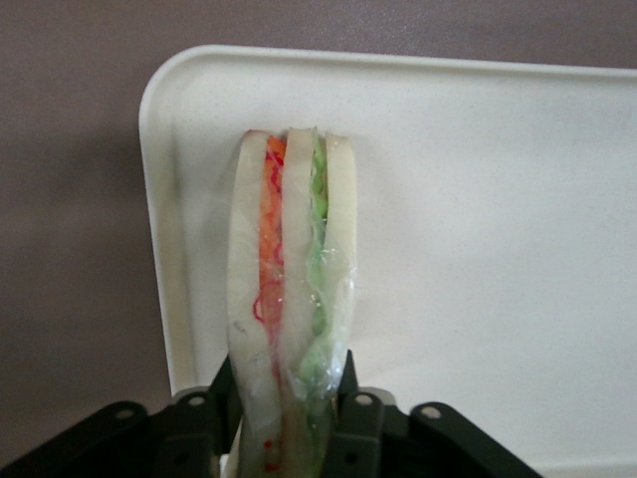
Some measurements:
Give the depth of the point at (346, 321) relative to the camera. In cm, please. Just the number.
12.9

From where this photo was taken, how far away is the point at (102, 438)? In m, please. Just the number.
0.098

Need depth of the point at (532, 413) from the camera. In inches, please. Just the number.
10.1

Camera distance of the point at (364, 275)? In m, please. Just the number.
0.206

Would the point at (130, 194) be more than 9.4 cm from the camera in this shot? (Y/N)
Y

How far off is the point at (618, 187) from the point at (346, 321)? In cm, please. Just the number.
17.8

